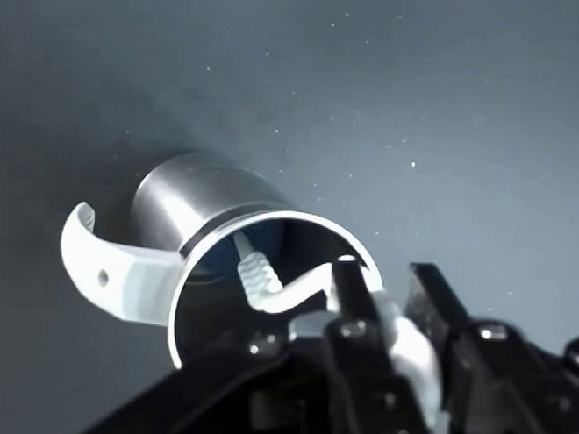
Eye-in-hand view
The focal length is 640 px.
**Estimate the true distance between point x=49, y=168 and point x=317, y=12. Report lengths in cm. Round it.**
21

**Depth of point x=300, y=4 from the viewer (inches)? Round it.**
18

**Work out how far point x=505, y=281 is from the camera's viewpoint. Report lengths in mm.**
539

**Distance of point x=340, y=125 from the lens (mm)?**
476

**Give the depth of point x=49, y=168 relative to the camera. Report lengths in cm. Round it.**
43

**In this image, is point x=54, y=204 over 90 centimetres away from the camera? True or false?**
false

